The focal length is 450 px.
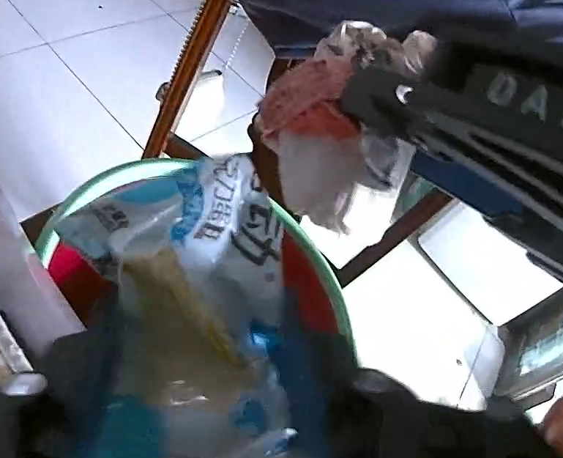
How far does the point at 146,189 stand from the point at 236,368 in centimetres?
4.9

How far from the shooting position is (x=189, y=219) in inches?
4.21

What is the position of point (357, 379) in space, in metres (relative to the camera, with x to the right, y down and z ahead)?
(0.015, 0.029, 0.084)

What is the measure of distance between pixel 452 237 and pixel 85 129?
4.234ft

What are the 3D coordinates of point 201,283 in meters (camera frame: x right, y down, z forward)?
(-0.018, 0.012, 0.102)

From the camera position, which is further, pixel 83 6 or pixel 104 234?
pixel 83 6

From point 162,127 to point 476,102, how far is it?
58.6cm

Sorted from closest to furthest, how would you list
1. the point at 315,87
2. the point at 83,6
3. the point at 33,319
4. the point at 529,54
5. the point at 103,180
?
the point at 529,54, the point at 315,87, the point at 33,319, the point at 103,180, the point at 83,6

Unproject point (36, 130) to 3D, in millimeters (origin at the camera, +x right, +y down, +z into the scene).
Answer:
(-675, -267, 1096)

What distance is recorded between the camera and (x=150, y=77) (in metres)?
1.435

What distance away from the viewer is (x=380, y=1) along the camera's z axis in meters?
0.397

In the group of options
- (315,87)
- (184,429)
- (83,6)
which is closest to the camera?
(184,429)

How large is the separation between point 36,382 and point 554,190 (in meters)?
0.101

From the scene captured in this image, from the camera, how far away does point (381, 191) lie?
0.147m

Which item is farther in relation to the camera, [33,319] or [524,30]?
[524,30]

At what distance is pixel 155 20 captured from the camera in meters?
1.627

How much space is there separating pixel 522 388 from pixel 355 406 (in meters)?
1.595

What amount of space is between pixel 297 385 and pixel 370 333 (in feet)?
4.161

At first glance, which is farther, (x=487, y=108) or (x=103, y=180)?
(x=103, y=180)

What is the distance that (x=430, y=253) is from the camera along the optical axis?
1.629 meters

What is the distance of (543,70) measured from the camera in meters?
0.062

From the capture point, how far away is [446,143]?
0.106 m

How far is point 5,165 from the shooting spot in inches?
39.19
